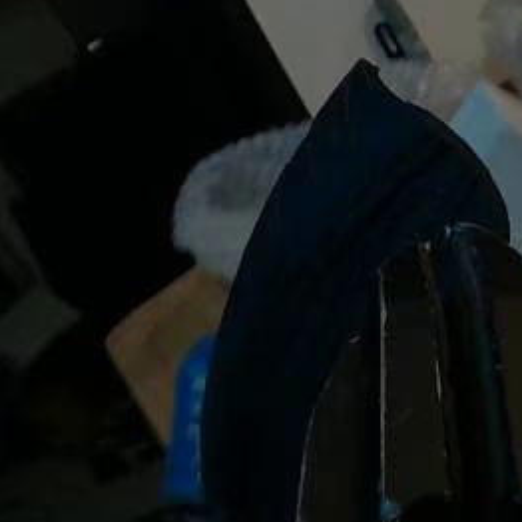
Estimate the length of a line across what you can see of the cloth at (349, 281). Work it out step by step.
True size ≈ 7.1 cm
Edge pixels: (217, 513), (441, 122)
Size in pixels = √((441 − 217)² + (513 − 122)²) = 451 px
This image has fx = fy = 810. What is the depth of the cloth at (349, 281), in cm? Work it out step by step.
Depth = focal length × true size ÷ size in pixels = 810 × 7.1 ÷ 451 = 12.8 cm
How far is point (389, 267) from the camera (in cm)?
9.6
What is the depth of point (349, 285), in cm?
11.9
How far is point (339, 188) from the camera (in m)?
0.12
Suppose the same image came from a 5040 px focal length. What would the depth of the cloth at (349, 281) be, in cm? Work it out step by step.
Depth = focal length × true size ÷ size in pixels = 5040 × 7.1 ÷ 451 = 79.3 cm
